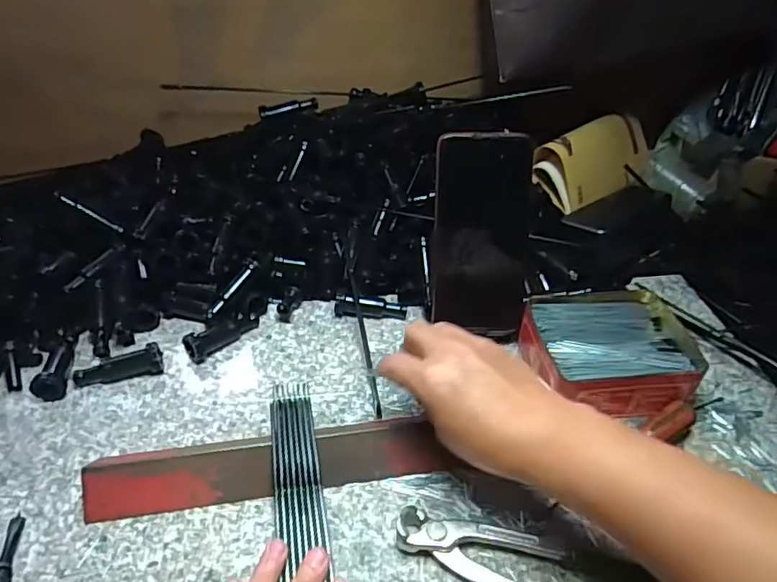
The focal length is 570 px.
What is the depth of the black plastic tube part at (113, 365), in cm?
46.4
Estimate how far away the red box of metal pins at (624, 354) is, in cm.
47.7
